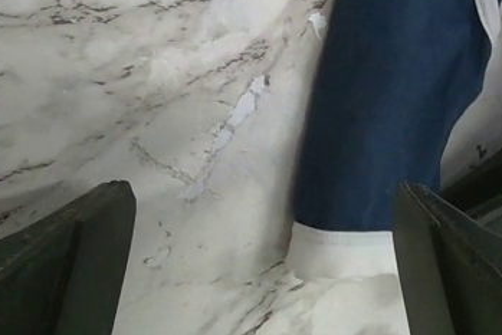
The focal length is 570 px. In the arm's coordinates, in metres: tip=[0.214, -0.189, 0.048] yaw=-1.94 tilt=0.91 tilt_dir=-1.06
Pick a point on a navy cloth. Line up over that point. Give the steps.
Navy cloth: at (404, 56)
Going straight down, the gripper lands at: (190, 164)
Offset right in the picture ≈ 0.075 m
Offset up in the picture ≈ 0.030 m
Picture right, in the arm's axes = (cos(yaw), sin(yaw)) = (cos(-1.94), sin(-1.94)) = (-0.361, -0.933)
Picture up, in the arm's axes = (-sin(yaw), cos(yaw)) = (0.933, -0.361)
Move = offset right × picture right + offset up × picture up = 0.075 × (-0.361, -0.933) + 0.030 × (0.933, -0.361) = (0.001, -0.081) m
Goal = tip + move = (0.214, -0.189) + (0.001, -0.081) = (0.215, -0.270) m
Length of the move = √(0.001² + (-0.081)²) = 0.081 m
Already lined up (within 0.02 m)? 0.081 ≥ 0.02, so no
